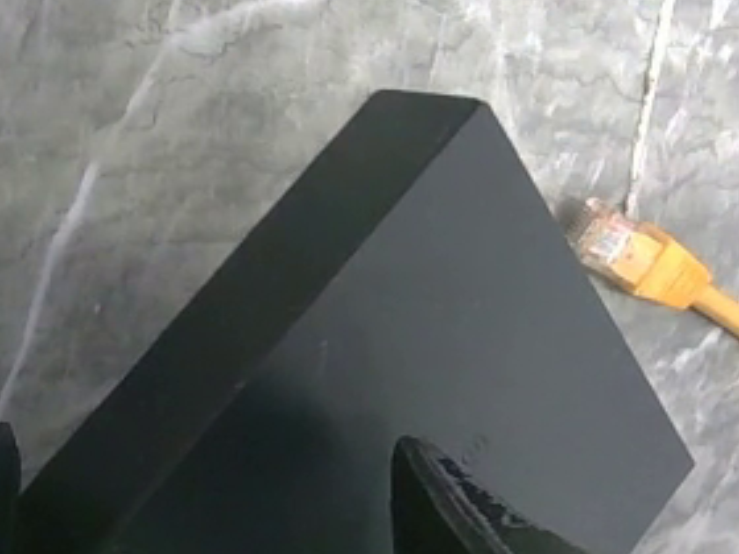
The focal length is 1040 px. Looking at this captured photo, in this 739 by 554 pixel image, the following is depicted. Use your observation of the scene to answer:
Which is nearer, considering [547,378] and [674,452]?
[547,378]

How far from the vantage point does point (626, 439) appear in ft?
0.65

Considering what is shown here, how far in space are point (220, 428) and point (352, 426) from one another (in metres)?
0.02

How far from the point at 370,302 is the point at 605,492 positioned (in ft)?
0.24

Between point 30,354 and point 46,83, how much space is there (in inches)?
1.54

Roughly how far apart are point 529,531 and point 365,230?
0.06 m

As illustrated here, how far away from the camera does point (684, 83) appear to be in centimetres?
22.7

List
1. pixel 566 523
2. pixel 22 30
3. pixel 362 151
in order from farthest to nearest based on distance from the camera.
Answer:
pixel 566 523 → pixel 362 151 → pixel 22 30

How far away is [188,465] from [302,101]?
63mm

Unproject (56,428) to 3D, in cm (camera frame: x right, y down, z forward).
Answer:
(-4.7, 2.3, 15.2)

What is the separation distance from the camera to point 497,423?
175 mm

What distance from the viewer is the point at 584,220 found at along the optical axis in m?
0.22

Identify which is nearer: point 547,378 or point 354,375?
point 354,375

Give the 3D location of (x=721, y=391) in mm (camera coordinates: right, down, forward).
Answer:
(85, 28, 262)

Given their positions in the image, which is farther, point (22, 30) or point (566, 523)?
point (566, 523)

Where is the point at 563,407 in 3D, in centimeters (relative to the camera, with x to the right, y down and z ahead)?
(3.3, 2.3, 18.5)

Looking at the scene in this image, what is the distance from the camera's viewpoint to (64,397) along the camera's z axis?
0.15m

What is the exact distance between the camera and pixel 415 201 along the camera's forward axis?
15.3cm

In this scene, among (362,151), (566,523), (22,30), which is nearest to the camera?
(22,30)

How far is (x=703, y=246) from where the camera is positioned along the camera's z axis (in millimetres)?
244

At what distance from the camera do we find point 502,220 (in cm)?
16.5

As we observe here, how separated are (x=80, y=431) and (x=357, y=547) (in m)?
0.05

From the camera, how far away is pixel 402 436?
0.478 ft
